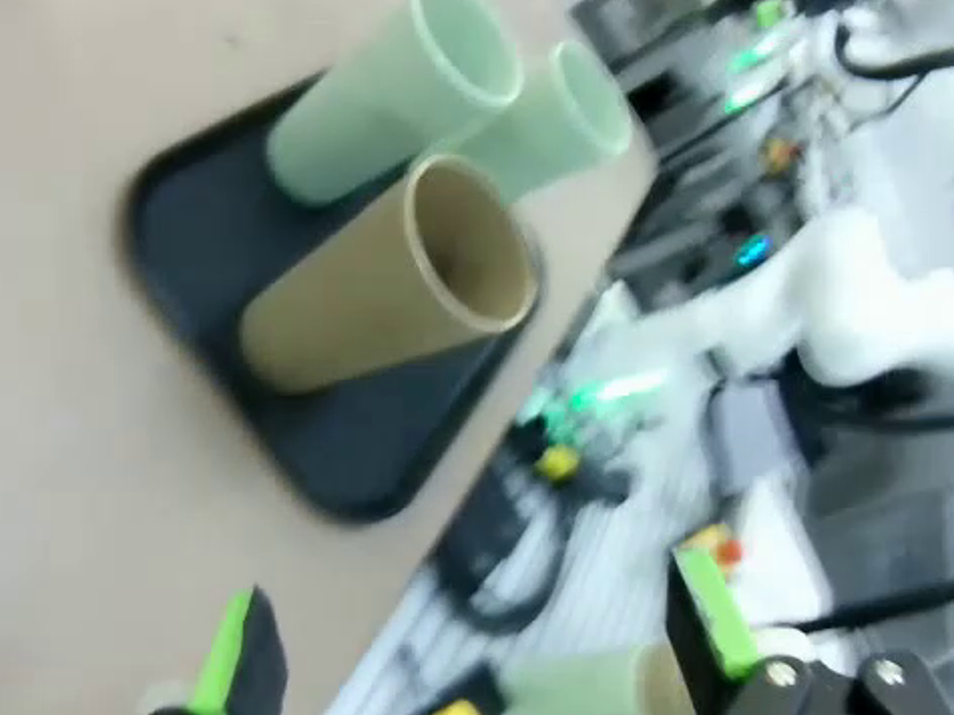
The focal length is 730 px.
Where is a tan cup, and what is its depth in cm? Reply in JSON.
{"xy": [384, 280], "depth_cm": 32.4}
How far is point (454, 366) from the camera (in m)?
0.545
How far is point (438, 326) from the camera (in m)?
0.324
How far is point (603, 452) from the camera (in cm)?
90.4
